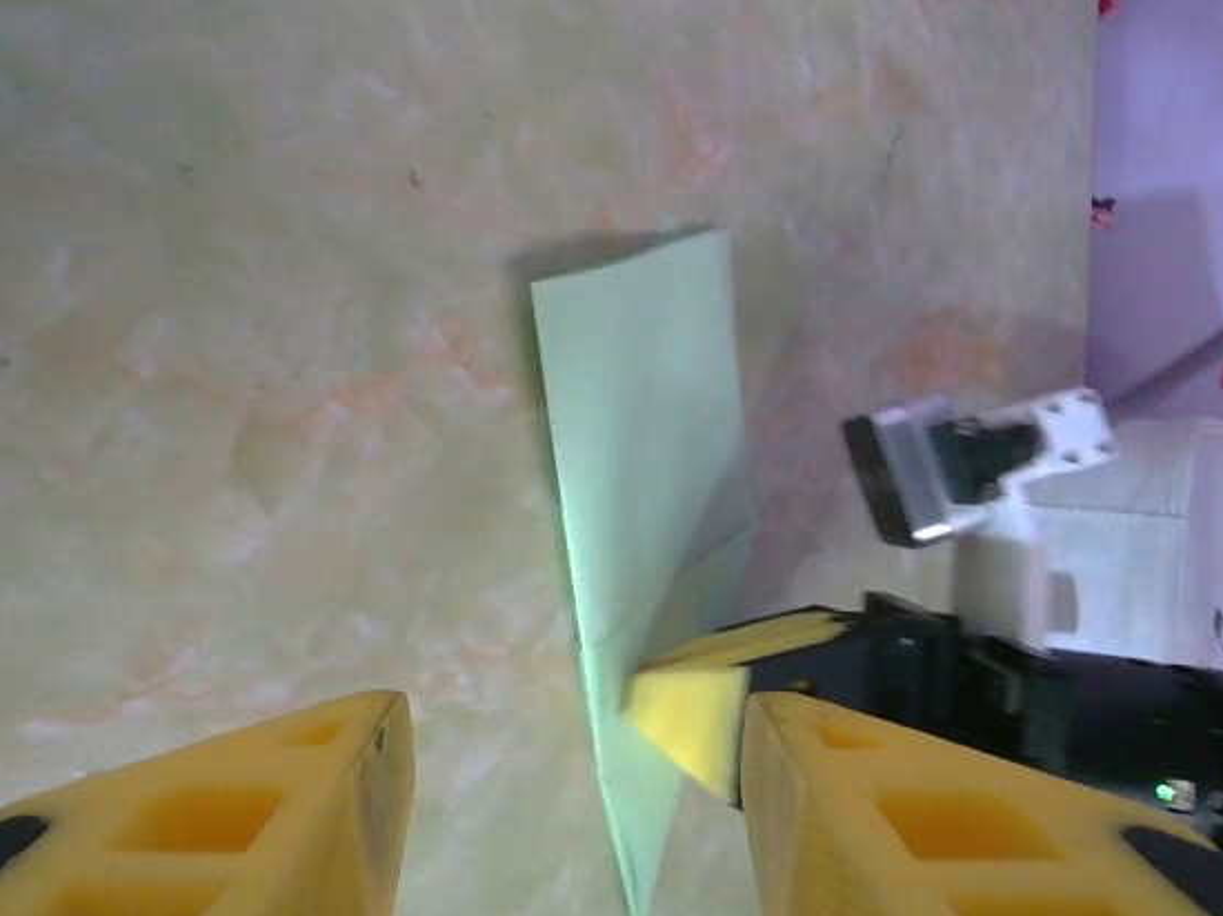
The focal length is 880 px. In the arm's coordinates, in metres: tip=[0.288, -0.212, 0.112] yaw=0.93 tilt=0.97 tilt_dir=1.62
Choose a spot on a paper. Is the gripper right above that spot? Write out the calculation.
Paper: pixel (637, 407)
Where the gripper would land: (180, 579)
Gap right in the picture: about 0.134 m
Gap up in the picture: about 0.038 m
Picture right, in the arm's axes = (cos(yaw), sin(yaw)) = (cos(0.93), sin(0.93)) = (0.598, 0.802)
Picture up, in the arm's axes = (-sin(yaw), cos(yaw)) = (-0.802, 0.598)
Move = gap right * picture right + gap up * picture up = 0.134 * (0.598, 0.802) + 0.038 * (-0.802, 0.598) = (0.050, 0.130) m
Target = tip + move = (0.288, -0.212) + (0.050, 0.130) = (0.338, -0.082) m
Length of the move = sqrt(0.050^2 + 0.130^2) = 0.139 m
Lined up (within 0.02 m)? 0.139 >= 0.02, so no
